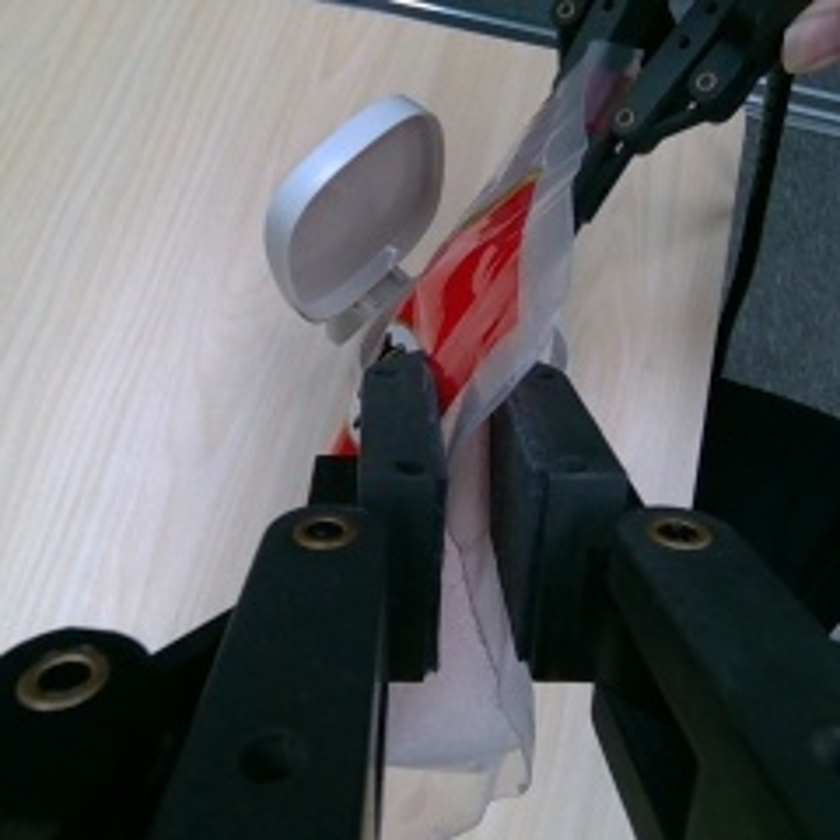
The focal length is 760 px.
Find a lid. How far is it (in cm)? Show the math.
Location: (355, 201)
Endpoints: (283, 297), (439, 141)
Apparent span = √((439 - 283)² + (297 - 141)²) = 221 px
Real span ≈ 7.5 cm
Depth = focal length × real span / apparent span = 760 × 7.5 / 221 = 25.8 cm
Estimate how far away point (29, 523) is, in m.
0.374
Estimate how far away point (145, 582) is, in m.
0.364
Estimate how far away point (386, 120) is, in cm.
23.0
